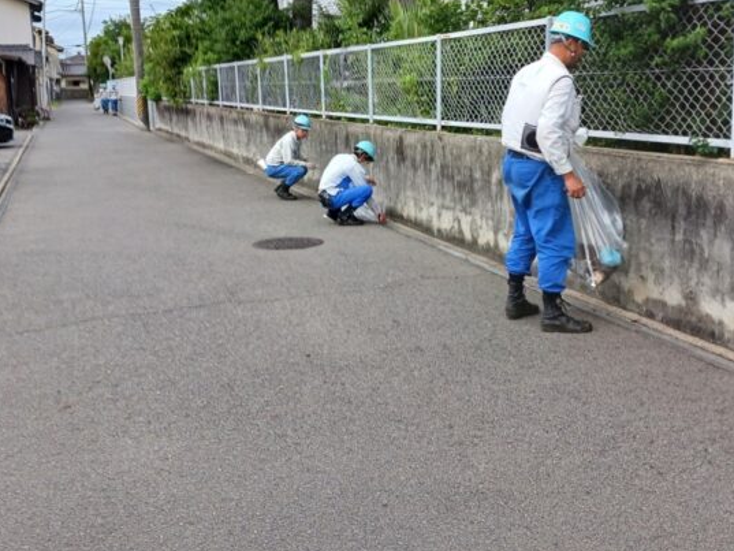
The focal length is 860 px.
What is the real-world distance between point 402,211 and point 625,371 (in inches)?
202

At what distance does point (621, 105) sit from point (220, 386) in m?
3.34

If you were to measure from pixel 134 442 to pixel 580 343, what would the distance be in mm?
2633

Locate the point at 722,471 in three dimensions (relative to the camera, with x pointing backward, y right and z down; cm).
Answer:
(-347, 143, 79)

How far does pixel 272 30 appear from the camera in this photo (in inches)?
829

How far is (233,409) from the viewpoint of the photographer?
4.32 m

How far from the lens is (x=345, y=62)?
11.4 meters

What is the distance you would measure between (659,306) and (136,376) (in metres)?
3.22

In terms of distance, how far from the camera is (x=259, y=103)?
1689 centimetres

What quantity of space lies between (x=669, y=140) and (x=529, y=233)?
1.07 m

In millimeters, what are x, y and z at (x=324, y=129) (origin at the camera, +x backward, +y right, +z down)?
(-12077, -601, -2080)

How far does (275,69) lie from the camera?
15281 millimetres

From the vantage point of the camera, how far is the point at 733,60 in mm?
4827

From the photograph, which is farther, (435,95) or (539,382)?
(435,95)

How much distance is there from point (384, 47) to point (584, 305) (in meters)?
4.93

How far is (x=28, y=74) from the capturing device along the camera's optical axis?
4213 cm

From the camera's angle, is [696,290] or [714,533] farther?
[696,290]

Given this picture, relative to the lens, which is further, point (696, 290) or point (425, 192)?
point (425, 192)

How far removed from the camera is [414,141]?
9.03 metres

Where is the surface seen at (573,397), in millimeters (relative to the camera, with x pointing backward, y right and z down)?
(-4320, 1037, 608)

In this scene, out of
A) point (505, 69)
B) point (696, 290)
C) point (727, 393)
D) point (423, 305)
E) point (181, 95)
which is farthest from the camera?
point (181, 95)

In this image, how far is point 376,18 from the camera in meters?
13.2

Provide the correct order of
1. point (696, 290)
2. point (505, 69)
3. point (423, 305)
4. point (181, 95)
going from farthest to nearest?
point (181, 95) > point (505, 69) > point (423, 305) > point (696, 290)
